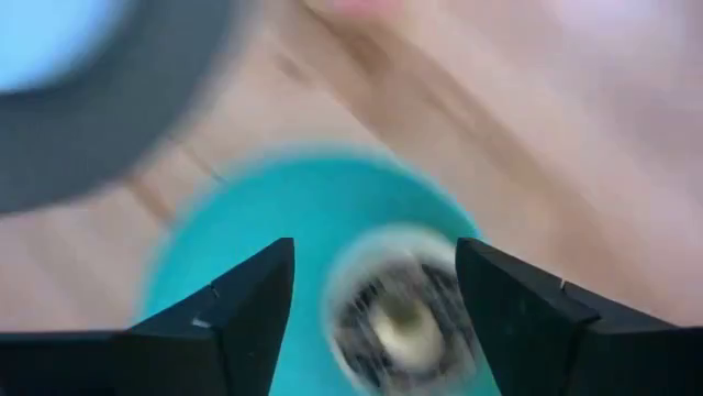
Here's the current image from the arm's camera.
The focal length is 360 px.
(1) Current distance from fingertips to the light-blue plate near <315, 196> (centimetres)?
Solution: 10.7 cm.
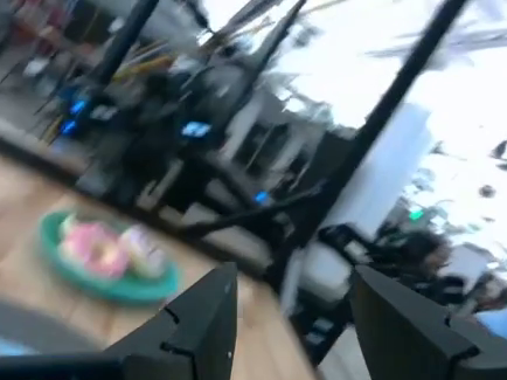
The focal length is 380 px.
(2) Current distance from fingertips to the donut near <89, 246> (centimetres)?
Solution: 33.7 cm.
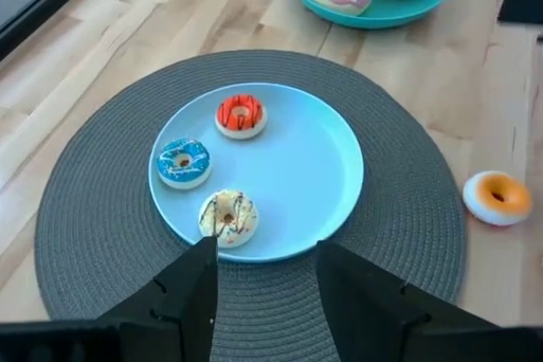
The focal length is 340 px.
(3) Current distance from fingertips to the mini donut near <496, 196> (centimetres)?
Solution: 26.1 cm.
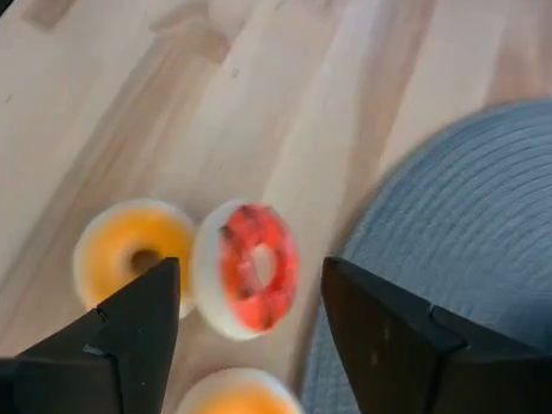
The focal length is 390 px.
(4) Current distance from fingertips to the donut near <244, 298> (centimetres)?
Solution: 1.8 cm.
